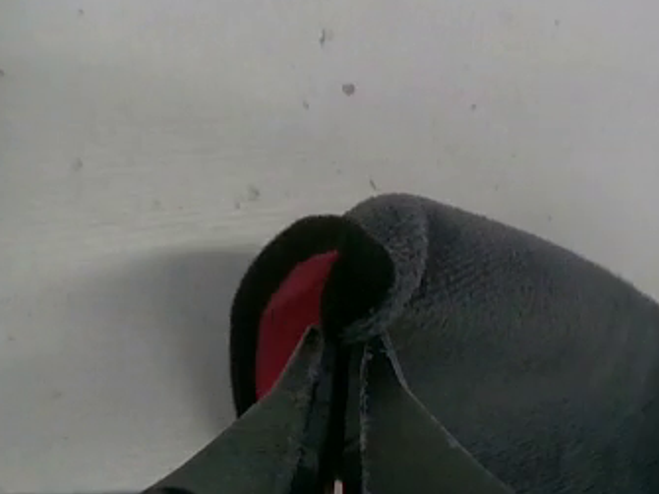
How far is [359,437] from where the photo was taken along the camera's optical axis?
90mm

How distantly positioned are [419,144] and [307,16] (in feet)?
0.270

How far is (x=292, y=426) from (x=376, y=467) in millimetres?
16

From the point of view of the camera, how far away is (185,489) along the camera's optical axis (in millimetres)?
76

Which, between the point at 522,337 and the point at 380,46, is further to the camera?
the point at 380,46

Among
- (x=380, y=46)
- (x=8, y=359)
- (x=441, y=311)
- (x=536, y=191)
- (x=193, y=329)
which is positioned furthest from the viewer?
(x=536, y=191)

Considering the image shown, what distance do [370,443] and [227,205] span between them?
0.259 metres

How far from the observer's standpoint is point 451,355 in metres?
0.202

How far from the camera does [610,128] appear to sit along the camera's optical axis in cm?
42.8

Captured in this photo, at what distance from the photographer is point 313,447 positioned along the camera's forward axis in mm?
89

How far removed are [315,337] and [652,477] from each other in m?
0.145

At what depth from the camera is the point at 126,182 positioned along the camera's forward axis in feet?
1.060

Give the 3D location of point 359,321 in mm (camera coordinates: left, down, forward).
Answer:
(-5, 13, 135)

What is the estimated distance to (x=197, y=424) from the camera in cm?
33.2

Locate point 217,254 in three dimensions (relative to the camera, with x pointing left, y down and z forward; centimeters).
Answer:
(4.8, 0.3, 33.7)

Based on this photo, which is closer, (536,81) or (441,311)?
(441,311)

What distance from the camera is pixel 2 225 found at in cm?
30.5

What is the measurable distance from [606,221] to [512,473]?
0.839 ft

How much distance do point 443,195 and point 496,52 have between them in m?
0.085

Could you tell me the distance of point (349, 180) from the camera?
362 mm

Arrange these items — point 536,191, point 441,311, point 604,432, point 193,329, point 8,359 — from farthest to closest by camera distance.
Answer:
point 536,191
point 193,329
point 8,359
point 604,432
point 441,311

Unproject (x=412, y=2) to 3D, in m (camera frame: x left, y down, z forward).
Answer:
(-0.042, -0.123, 0.378)

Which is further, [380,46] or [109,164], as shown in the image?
[380,46]
